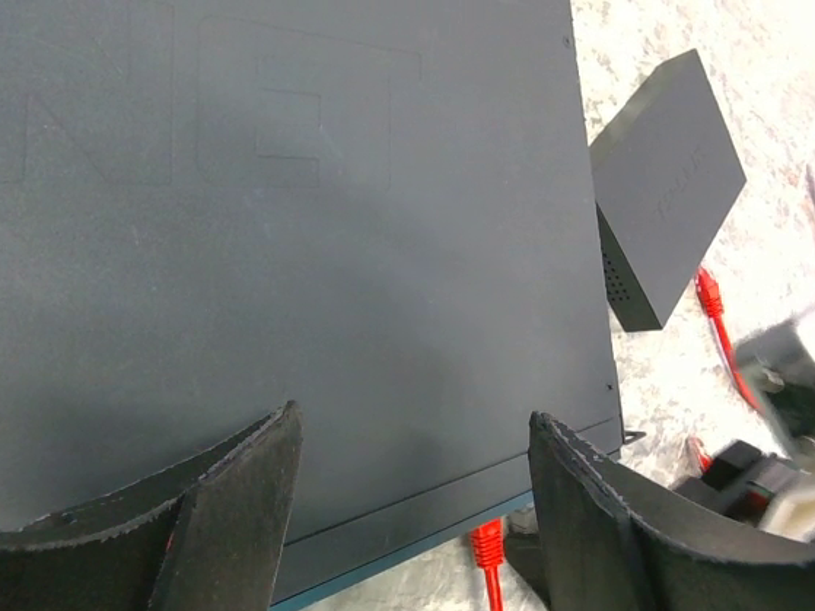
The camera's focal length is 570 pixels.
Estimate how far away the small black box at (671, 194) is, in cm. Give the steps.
True size ~ 14.3 cm
Endpoints: (656, 69), (683, 292)
Size in the image = sqrt((683 - 656)**2 + (292 - 69)**2) = 225 px
Distance = focal length * true size / size in the image = 570 * 14.3 / 225 = 36.2 cm
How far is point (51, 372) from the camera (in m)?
0.131
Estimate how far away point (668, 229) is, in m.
0.331
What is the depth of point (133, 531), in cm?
7.0
